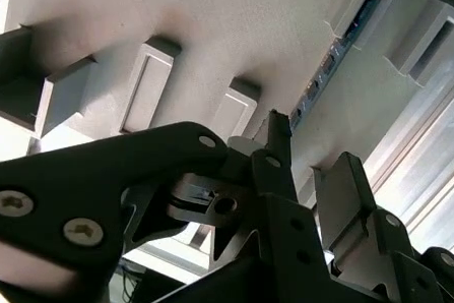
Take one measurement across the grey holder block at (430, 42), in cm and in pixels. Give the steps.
Real size ~ 2.2 cm
Opposite edges: (411, 28), (447, 55)
Size in pixels = sqrt((447 - 411)**2 + (55 - 28)**2) = 45 px
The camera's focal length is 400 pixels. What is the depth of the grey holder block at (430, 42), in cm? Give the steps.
Depth = focal length * real size / size in pixels = 400 * 2.2 / 45 = 19.6 cm
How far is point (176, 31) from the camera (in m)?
0.205
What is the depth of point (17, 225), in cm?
6.6
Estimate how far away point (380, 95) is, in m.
0.218
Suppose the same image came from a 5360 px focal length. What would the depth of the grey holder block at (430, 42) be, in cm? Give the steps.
Depth = focal length * real size / size in pixels = 5360 * 2.2 / 45 = 262.0 cm
